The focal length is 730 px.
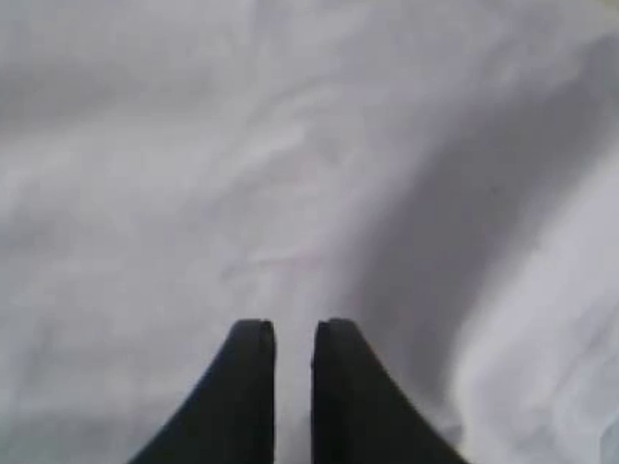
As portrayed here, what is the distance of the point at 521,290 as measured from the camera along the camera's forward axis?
0.759ft

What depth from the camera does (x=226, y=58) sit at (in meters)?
0.23

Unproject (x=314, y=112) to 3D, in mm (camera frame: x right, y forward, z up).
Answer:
(2, 227, 37)

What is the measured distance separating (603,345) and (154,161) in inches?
5.89

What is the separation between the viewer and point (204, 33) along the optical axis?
0.736 ft

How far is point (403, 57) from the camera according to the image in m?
0.23

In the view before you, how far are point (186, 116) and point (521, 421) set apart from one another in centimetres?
14.0

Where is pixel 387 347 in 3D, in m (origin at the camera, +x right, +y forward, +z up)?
(0.024, 0.232, -0.035)

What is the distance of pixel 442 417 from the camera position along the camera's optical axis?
0.768 feet

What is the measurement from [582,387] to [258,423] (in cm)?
17.2

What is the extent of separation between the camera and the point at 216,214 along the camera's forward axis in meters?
0.23

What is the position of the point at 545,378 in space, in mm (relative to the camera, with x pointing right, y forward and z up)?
(72, 234, -45)

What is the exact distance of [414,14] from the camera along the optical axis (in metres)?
0.23

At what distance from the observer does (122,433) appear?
234 millimetres

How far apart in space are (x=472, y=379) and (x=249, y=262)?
0.08 m

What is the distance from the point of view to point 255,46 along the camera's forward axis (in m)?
0.23

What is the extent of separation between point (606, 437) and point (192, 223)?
0.469 feet

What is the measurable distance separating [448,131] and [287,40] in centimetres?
5.8
